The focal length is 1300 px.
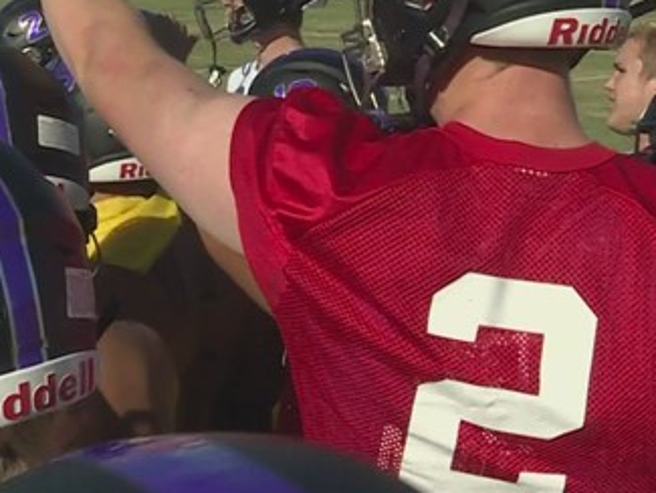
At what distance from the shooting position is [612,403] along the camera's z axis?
1.95 m

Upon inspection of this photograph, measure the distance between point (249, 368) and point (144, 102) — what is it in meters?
1.91

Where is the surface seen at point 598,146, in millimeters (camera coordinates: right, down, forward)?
(443, -164, 2111)

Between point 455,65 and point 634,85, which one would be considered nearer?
point 455,65

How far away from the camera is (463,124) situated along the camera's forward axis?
7.04 feet

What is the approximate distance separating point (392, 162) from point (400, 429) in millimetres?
423

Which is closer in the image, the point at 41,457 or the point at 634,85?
the point at 41,457

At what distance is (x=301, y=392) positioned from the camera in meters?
2.21

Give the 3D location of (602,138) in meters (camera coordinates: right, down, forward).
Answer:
(3.57, -1.40, 16.72)

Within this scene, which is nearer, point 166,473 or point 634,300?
point 166,473

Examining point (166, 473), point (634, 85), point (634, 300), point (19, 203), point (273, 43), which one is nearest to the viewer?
point (166, 473)

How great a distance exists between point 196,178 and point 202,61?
19.4 m

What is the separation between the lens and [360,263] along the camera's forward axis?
2019mm

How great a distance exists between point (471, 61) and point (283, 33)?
4930 mm

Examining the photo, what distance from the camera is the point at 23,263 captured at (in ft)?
7.33

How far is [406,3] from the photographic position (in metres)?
2.30

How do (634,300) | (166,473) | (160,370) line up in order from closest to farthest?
(166,473)
(634,300)
(160,370)

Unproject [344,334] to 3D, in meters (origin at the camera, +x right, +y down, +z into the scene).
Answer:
(0.03, 0.14, 2.07)

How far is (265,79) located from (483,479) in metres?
2.81

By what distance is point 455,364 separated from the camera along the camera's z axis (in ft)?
6.54

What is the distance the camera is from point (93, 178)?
3.88 meters

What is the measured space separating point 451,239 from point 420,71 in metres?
0.43

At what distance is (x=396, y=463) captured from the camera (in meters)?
2.08
